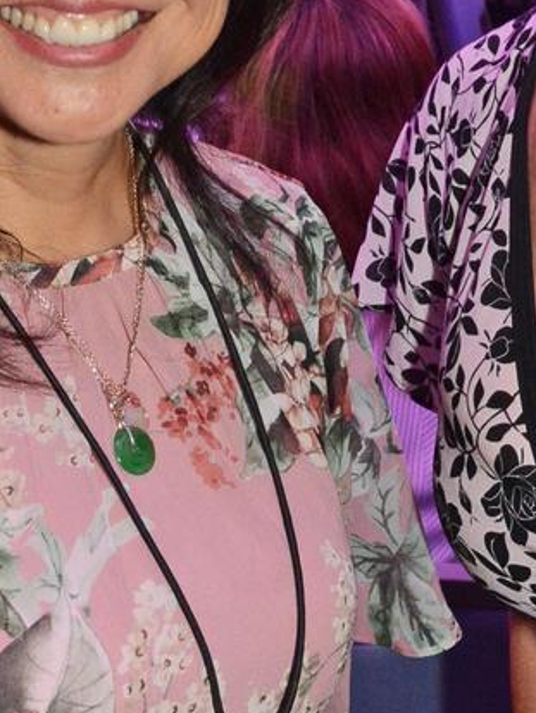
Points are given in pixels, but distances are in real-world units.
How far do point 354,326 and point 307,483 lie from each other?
0.20 meters

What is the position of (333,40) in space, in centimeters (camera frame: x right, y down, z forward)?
(9, -43, 251)

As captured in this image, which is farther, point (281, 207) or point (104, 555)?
point (281, 207)

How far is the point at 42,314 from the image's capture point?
4.76 ft

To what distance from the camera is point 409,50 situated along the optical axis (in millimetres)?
2568

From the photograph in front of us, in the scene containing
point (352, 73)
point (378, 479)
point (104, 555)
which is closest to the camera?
point (104, 555)

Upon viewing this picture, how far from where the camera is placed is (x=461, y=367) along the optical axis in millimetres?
1658

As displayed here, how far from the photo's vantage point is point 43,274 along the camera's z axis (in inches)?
57.9

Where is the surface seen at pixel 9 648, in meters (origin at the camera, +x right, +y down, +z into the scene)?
(-0.18, 0.20, 1.32)

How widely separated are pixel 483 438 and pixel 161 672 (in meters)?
0.40

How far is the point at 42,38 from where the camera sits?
137 cm

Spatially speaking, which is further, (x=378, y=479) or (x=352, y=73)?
(x=352, y=73)

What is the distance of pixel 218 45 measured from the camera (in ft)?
5.53

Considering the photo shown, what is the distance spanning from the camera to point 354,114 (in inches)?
97.2

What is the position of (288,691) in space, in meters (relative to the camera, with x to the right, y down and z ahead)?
(0.02, 0.26, 1.47)

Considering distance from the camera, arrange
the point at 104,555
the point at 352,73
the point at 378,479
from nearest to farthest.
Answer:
1. the point at 104,555
2. the point at 378,479
3. the point at 352,73

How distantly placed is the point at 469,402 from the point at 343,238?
0.85 m

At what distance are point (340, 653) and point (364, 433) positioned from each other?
20cm

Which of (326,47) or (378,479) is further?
(326,47)

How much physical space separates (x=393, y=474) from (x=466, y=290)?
180 mm

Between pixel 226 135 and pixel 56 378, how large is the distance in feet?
3.74

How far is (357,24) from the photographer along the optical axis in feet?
8.36

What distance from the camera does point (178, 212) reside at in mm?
1600
